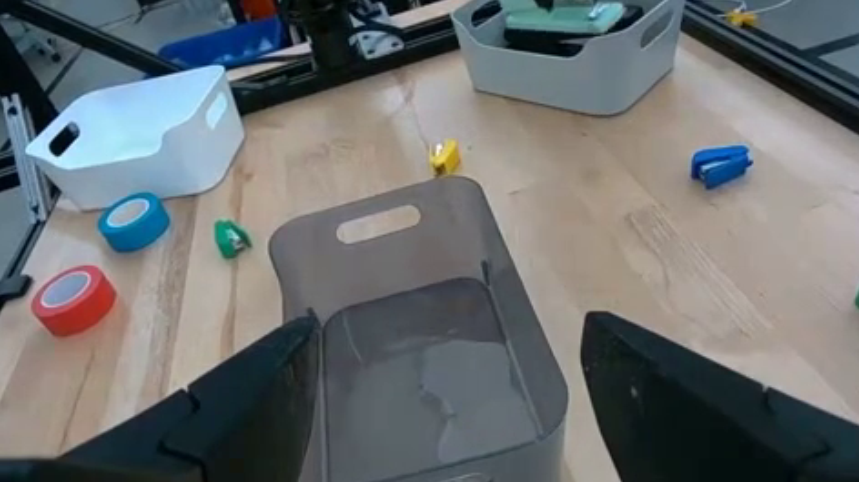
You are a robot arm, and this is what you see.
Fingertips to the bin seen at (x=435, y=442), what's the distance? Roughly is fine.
24 cm
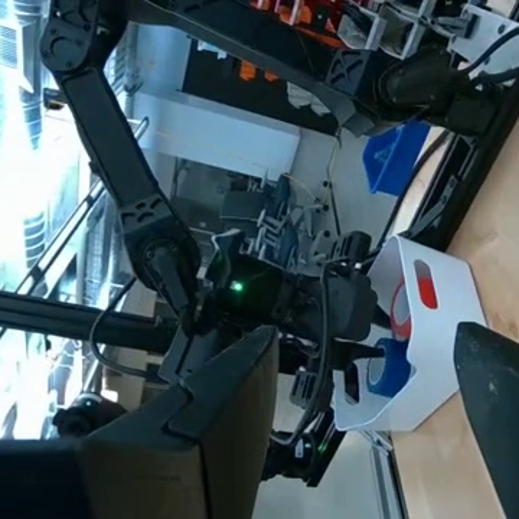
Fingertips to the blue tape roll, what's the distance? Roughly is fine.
42 cm
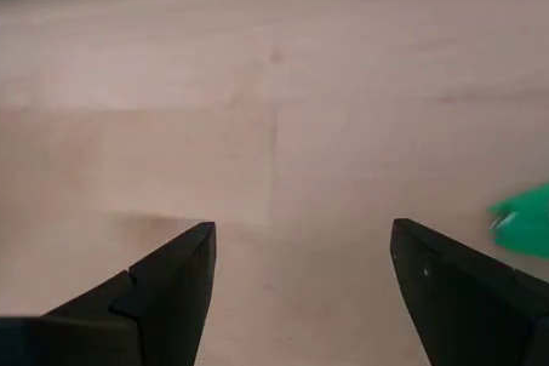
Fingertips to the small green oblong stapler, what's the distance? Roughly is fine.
7 cm
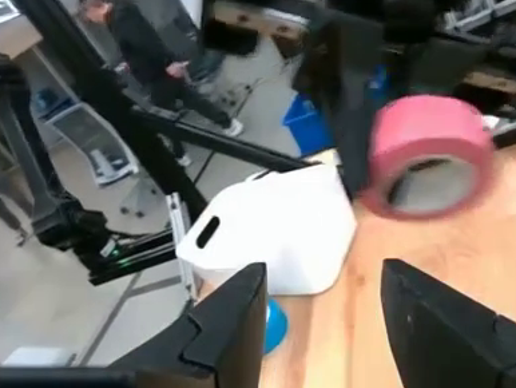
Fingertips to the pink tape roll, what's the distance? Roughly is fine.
9 cm
